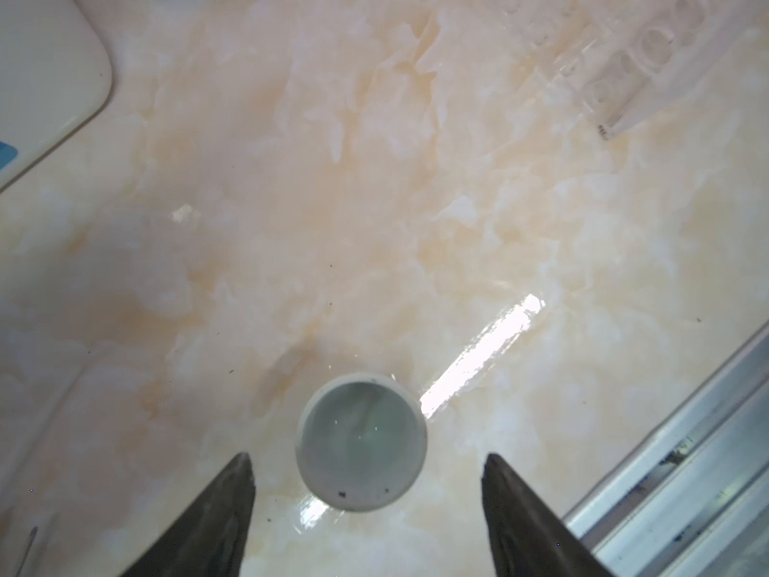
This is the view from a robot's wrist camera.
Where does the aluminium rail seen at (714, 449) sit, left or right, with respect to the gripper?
right
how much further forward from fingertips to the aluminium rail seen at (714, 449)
0.04 m
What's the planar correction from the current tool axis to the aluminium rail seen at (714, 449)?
right 0.17 m and down 0.05 m
